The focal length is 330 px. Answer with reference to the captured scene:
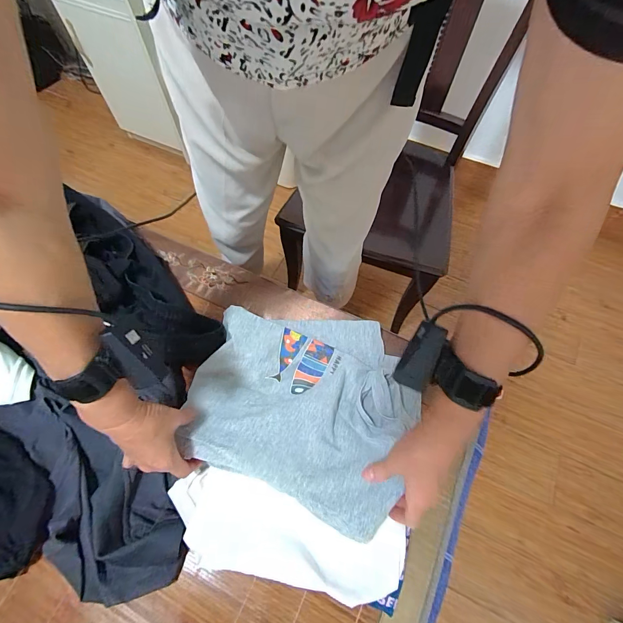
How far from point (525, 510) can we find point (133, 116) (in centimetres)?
199.9

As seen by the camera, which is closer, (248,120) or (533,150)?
(533,150)

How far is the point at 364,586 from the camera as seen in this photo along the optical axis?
0.39m

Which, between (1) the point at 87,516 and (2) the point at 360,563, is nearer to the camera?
(2) the point at 360,563

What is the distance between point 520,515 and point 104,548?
3.479 ft

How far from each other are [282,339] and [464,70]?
773 mm

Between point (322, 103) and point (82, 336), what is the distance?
38.6cm

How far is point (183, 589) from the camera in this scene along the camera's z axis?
43.3cm

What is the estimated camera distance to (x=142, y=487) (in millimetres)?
470

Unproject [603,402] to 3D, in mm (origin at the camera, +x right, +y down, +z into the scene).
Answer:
(961, 300, 1082)

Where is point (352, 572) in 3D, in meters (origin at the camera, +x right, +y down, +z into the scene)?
(0.050, 0.314, 0.396)

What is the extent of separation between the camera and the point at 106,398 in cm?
32.9

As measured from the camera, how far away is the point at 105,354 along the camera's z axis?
31.7 centimetres

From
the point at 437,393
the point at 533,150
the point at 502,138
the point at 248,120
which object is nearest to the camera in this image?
the point at 533,150

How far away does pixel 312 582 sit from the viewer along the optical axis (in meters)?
0.39

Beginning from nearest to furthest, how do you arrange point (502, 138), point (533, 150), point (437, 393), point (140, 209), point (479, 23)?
point (533, 150), point (437, 393), point (479, 23), point (502, 138), point (140, 209)

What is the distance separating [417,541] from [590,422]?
0.97 m

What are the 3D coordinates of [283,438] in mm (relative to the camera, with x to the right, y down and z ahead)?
(-38, 172, 445)

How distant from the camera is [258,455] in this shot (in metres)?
0.43

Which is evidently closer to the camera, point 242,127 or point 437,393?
point 437,393

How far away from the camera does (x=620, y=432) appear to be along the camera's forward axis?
105.4cm

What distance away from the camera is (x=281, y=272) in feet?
4.11

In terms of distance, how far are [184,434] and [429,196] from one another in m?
1.01
